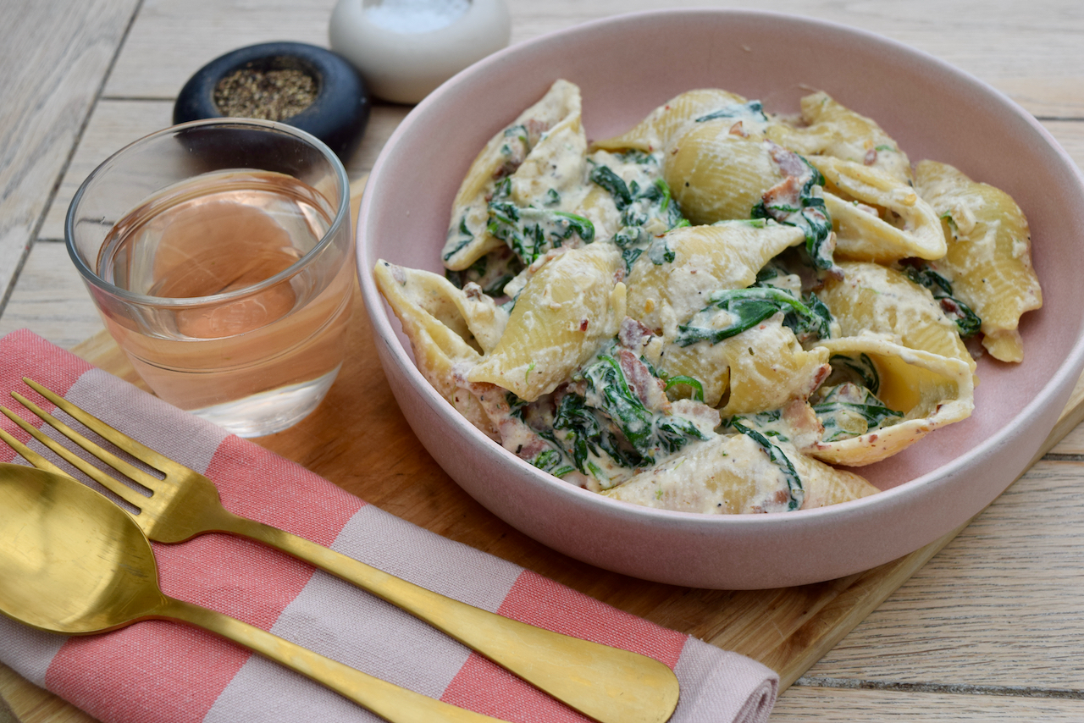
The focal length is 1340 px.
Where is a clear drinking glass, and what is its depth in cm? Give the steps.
Location: (223, 266)
Edges: (163, 131), (290, 424)
Size in the image = √((290 − 163)² + (424 − 131)²) = 319 px
Actual size ≈ 9.4 cm
Depth = focal length × actual size / size in the image = 1340 × 9.4 / 319 = 39.5 cm
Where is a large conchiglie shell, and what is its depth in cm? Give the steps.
Location: (738, 480)
Edges: (603, 493), (871, 484)
Size in the image = √((871 − 603)² + (493 − 484)²) = 268 px
Actual size ≈ 7.0 cm
Depth = focal length × actual size / size in the image = 1340 × 7.0 / 268 = 35.0 cm
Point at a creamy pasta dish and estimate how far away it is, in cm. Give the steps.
Location: (716, 297)
Edges: (391, 302), (1036, 297)
Size in the image = √((1036 − 391)² + (302 − 297)²) = 645 px
Actual size ≈ 18.5 cm
Depth = focal length × actual size / size in the image = 1340 × 18.5 / 645 = 38.4 cm
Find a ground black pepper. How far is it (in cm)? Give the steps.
Location: (264, 93)
Edges: (215, 96), (317, 90)
Size in the image = √((317 − 215)² + (96 − 90)²) = 102 px
Actual size ≈ 4.0 cm
Depth = focal length × actual size / size in the image = 1340 × 4.0 / 102 = 52.5 cm
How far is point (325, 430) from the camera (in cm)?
40.3
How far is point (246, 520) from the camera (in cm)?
36.3
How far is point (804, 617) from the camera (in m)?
0.358
